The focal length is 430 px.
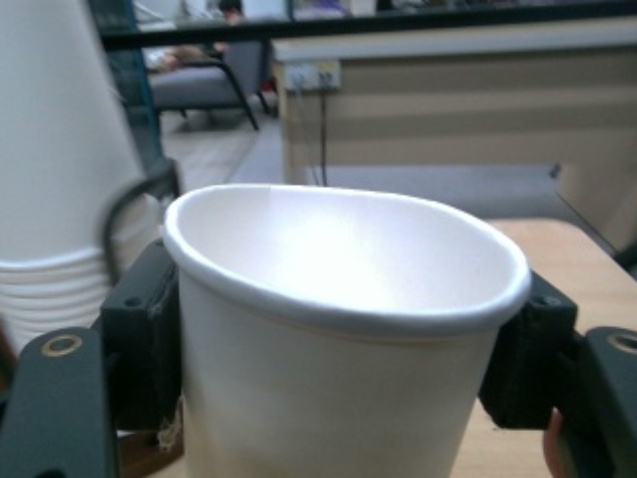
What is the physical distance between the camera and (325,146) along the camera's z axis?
1.449m

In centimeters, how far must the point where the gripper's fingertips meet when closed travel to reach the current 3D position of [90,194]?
9.3

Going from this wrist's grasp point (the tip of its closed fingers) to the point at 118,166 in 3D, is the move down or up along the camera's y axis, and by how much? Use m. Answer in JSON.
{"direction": "up", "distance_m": 0.034}

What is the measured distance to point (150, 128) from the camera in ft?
6.095

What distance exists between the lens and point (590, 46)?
4.245 ft

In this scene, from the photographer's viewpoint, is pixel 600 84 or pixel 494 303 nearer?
pixel 494 303

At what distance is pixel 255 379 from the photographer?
0.062 m

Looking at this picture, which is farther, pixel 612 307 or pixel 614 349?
pixel 612 307

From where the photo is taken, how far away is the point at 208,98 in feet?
10.141

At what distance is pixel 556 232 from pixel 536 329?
0.347 meters

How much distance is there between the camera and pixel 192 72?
3.075 metres

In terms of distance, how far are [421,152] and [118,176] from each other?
4.523 ft

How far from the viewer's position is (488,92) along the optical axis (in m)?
1.360

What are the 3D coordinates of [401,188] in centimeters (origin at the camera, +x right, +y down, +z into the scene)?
(39.6, -24.7, 214.6)

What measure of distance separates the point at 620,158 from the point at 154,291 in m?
1.700

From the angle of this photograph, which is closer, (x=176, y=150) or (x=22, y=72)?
(x=22, y=72)

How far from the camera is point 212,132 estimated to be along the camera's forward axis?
10.369 ft

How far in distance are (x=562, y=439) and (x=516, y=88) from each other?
4.850 ft

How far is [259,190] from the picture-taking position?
101 mm

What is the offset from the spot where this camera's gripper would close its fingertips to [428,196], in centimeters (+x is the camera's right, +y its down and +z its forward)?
(50.4, -20.4, 193.2)

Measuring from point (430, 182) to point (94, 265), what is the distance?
2.167 meters

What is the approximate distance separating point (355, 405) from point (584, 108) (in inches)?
62.55

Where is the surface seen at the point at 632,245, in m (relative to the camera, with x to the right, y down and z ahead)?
(0.820, 0.018, 1.205)

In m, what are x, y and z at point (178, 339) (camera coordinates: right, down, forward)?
(-0.025, 0.018, 0.075)

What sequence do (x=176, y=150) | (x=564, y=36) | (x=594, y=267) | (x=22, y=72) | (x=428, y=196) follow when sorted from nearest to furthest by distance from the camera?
(x=22, y=72) < (x=594, y=267) < (x=564, y=36) < (x=428, y=196) < (x=176, y=150)

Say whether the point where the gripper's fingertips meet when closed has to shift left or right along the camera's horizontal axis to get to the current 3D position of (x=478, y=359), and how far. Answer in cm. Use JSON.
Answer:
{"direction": "right", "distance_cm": 2.5}

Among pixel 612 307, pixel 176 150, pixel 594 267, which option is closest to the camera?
pixel 612 307
